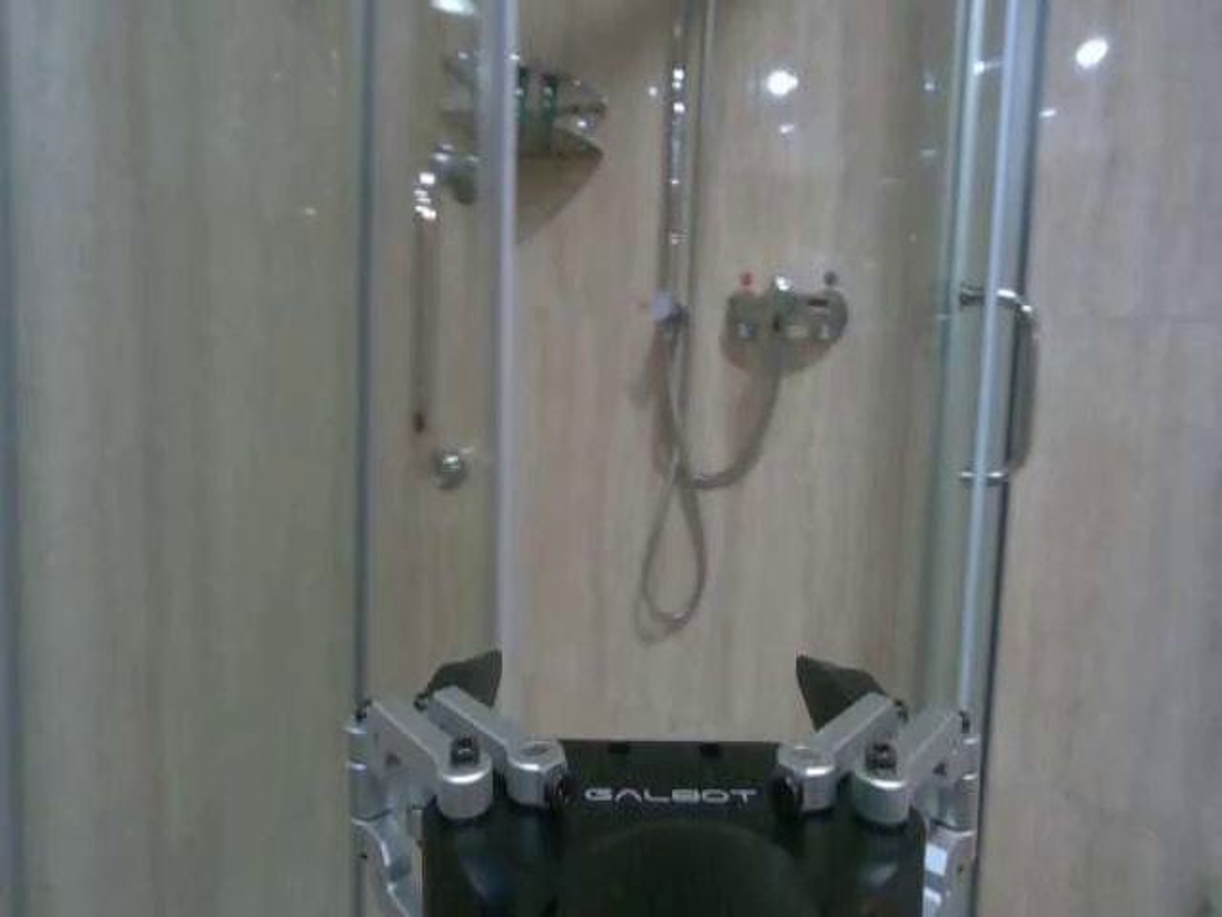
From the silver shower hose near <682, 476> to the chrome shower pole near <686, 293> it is 0.243 m.
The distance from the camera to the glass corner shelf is 1.108 m.
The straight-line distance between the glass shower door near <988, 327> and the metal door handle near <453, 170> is 0.524 m.
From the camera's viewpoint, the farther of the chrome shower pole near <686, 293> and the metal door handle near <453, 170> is the chrome shower pole.
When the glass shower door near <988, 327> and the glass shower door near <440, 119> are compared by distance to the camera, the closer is the glass shower door near <440, 119>.
